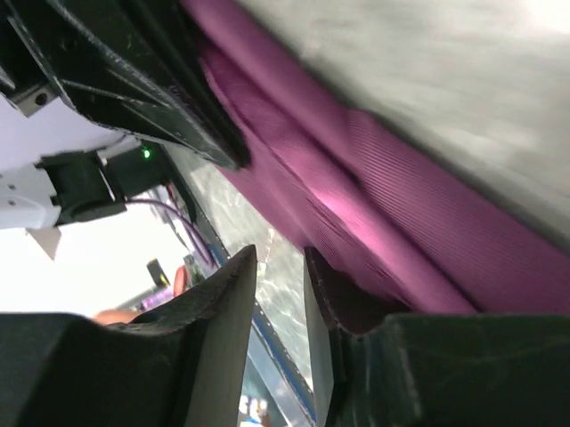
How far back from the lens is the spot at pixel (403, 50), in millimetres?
~71 mm.
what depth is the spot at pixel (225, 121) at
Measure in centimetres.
~14.6 cm.
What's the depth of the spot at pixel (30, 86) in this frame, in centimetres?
~15.1 cm.
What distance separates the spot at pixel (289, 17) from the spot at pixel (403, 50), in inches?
~1.6 in.
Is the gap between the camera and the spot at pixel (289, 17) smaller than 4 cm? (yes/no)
No.
